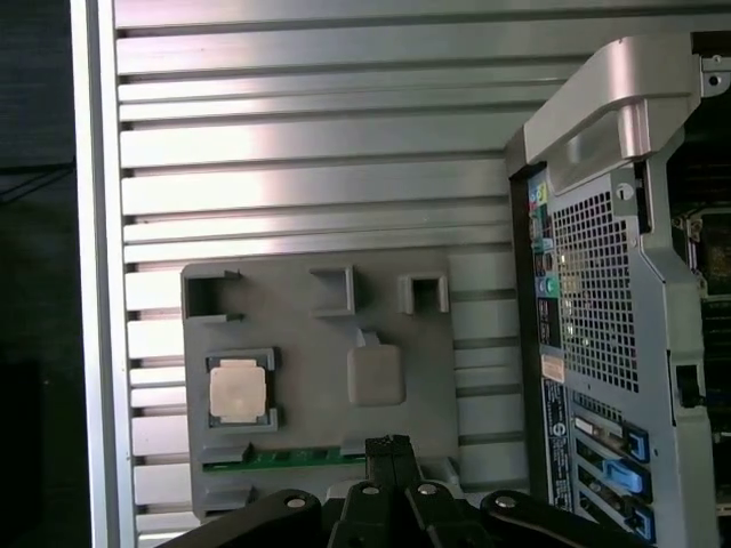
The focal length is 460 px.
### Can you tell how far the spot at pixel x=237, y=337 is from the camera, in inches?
About 14.5in

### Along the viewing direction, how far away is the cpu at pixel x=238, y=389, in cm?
About 35.2cm

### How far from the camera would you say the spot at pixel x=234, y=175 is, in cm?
About 37.9cm

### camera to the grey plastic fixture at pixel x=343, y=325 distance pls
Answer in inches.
About 14.6in

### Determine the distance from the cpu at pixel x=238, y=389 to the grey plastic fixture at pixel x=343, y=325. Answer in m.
About 0.096m

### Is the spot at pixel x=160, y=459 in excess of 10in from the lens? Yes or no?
Yes

